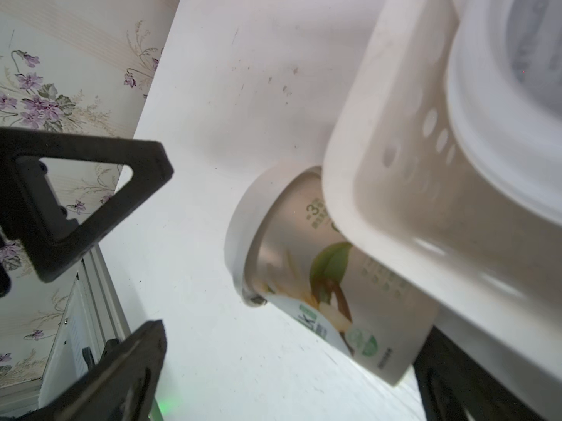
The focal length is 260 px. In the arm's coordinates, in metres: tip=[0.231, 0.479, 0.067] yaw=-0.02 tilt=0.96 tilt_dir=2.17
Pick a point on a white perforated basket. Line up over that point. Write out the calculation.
White perforated basket: at (551, 288)
Going straight down, the gripper lands at: (355, 313)
Gap right in the picture ≈ 0.078 m
Gap up in the picture ≈ 0.016 m
Picture right, in the arm's axes = (cos(yaw), sin(yaw)) = (cos(-0.02), sin(-0.02)) = (1.000, -0.020)
Picture up, in the arm's axes = (-sin(yaw), cos(yaw)) = (0.020, 1.000)
Move = gap right × picture right + gap up × picture up = 0.078 × (1.000, -0.020) + 0.016 × (0.020, 1.000) = (0.078, 0.014) m
Goal = tip + move = (0.231, 0.479) + (0.078, 0.014) = (0.309, 0.493) m
Distance to move = √(0.078² + 0.014²) = 0.079 m
Already lined up (within 0.02 m)? 0.079 ≥ 0.02, so no
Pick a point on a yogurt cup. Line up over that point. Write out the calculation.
Yogurt cup: at (293, 262)
Going straight down, the gripper lands at: (355, 313)
Gap right in the picture ≈ 0.009 m (as if seen from straight overhead; perspective puts the point's pixel left of the landing spot)
Gap up in the picture ≈ 0.024 m
Picture right, in the arm's axes = (cos(yaw), sin(yaw)) = (cos(-0.02), sin(-0.02)) = (1.000, -0.020)
Picture up, in the arm's axes = (-sin(yaw), cos(yaw)) = (0.020, 1.000)
Move = gap right × picture right + gap up × picture up = 0.009 × (1.000, -0.020) + 0.024 × (0.020, 1.000) = (0.009, 0.024) m
Goal = tip + move = (0.231, 0.479) + (0.009, 0.024) = (0.240, 0.503) m
Distance to move = √(0.009² + 0.024²) = 0.026 m
Already lined up (within 0.02 m)? 0.026 ≥ 0.02, so no
